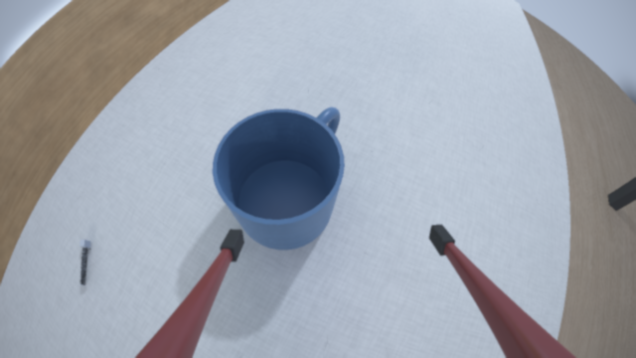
How far off is the spot at pixel (51, 156) from the spot at pixel (32, 108)?
Options: 116 millimetres | 165 millimetres
=> 116 millimetres
camera to the mug located at (281, 174) distance pls
Options: 248 millimetres | 480 millimetres
=> 248 millimetres
Let me know the depth of the bolt located at (84, 260).
Options: 28 millimetres | 53 millimetres | 188 millimetres | 99 millimetres
=> 188 millimetres
What depth would a depth sensor at the camera report for the spot at pixel (145, 191)?
Options: 235 millimetres | 114 millimetres | 163 millimetres | 338 millimetres
=> 235 millimetres
What's the distance from my viewpoint to the spot at pixel (131, 351)?
Options: 163 millimetres | 229 millimetres
=> 163 millimetres
